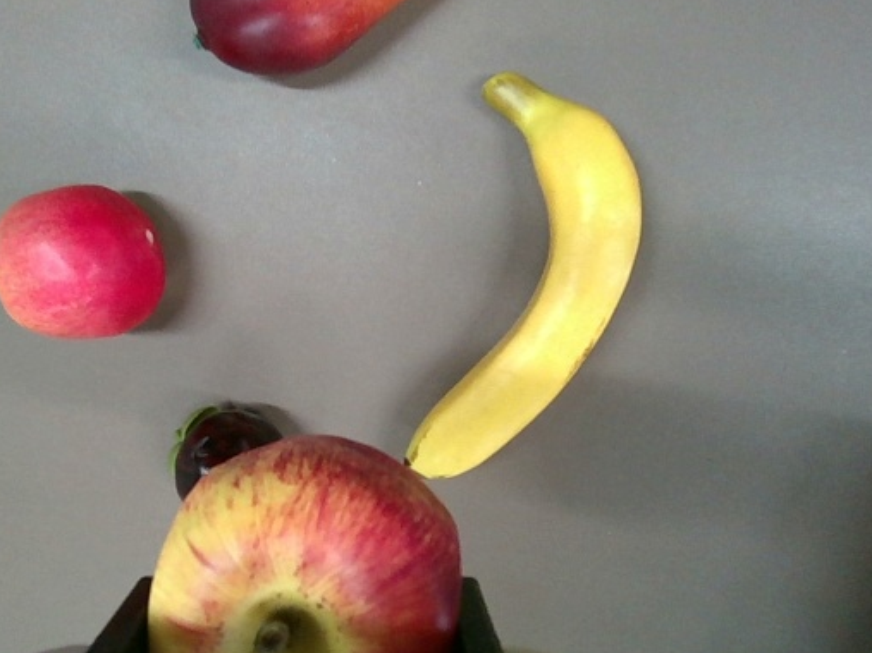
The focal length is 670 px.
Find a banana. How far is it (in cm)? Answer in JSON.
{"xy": [585, 167], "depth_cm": 27.5}
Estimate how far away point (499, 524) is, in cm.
35.9
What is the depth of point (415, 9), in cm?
30.2
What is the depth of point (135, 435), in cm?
38.4
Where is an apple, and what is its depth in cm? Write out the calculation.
Position in the image: (305, 605)
Edge pixels: (150, 608), (458, 608)
Size in pixels = 458 − 150 = 308 px
Real size ≈ 6.2 cm
Distance from the camera = focal length × real size / size in pixels = 670 × 6.2 / 308 = 13.5 cm
